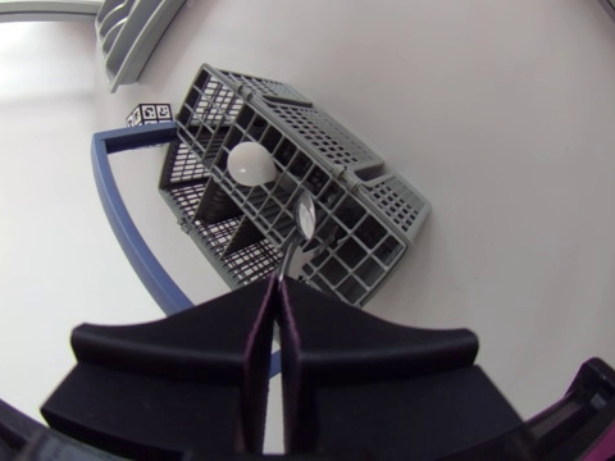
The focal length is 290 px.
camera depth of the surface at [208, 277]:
19 in
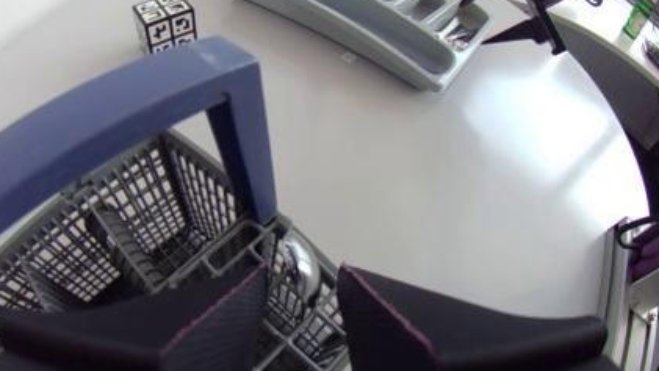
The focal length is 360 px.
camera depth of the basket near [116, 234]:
6 in
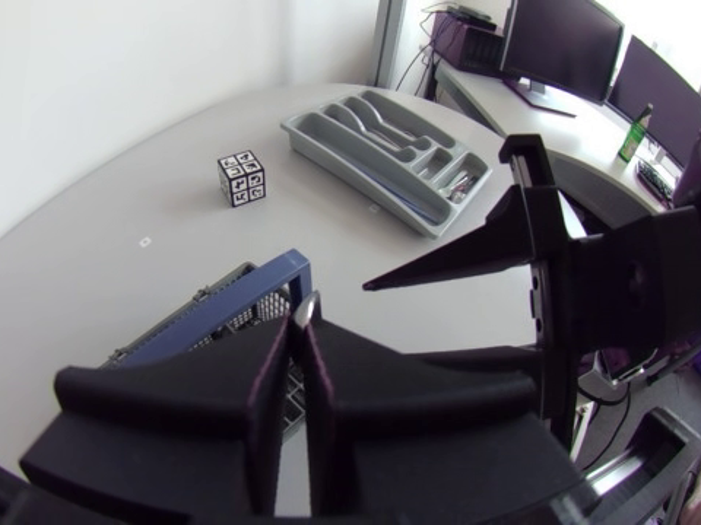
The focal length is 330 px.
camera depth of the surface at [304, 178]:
23 in
